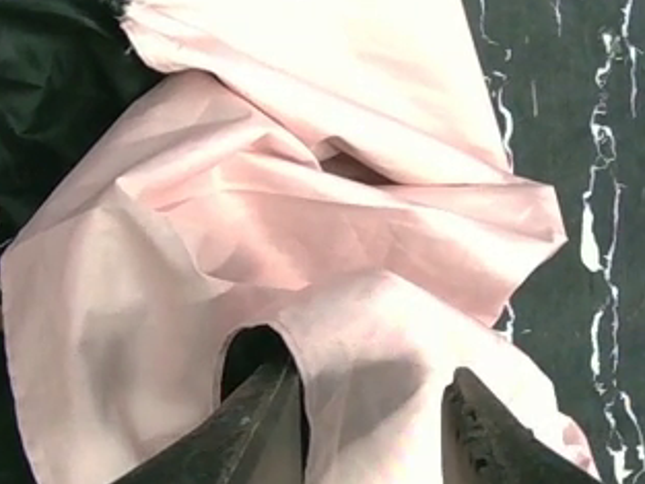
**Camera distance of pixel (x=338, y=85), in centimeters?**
approx. 21.0 centimeters

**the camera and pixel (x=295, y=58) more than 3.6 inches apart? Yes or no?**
yes

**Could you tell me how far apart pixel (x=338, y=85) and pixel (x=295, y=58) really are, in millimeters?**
approx. 12 millimeters

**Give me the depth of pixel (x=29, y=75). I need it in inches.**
approx. 7.7 inches

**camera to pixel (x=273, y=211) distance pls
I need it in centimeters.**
approx. 18.3 centimeters

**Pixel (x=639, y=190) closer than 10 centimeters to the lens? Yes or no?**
no

